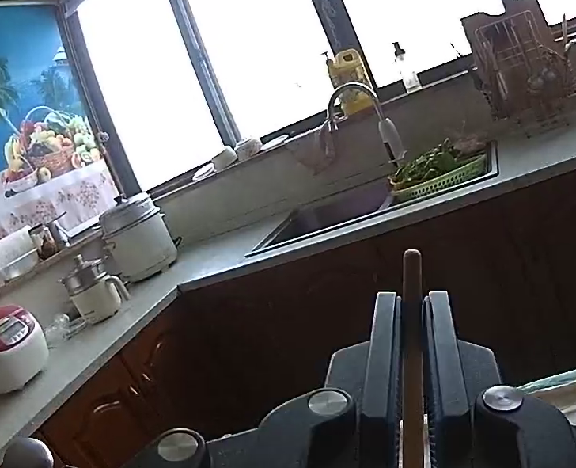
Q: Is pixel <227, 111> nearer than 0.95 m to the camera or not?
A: no
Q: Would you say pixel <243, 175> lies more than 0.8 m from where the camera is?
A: yes
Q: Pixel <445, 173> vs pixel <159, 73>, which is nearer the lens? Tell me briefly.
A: It looks like pixel <445, 173> is nearer.
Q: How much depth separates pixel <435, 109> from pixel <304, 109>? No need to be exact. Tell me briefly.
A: About 0.4 m further away.
